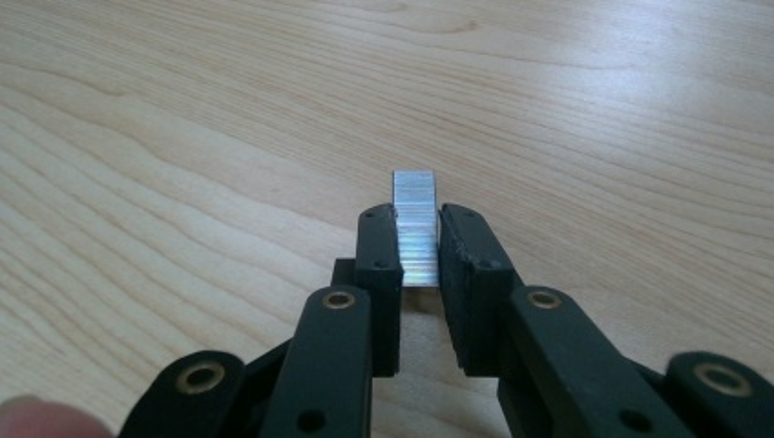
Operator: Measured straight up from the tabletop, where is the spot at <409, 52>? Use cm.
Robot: 0.0 cm
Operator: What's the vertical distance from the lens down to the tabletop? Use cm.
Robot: 11.3 cm
